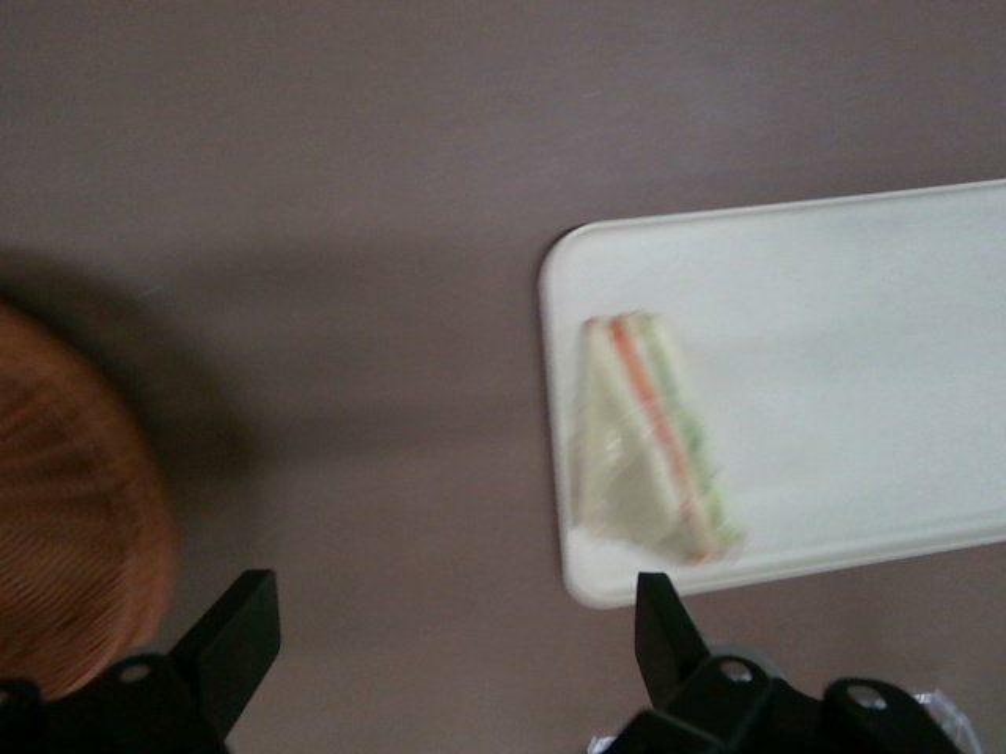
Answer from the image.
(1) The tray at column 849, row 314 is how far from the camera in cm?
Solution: 39.8 centimetres or so.
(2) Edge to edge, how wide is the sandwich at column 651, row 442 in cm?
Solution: My estimate is 9.2 centimetres.
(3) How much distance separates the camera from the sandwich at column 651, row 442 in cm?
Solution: Somewhere near 39.4 centimetres.
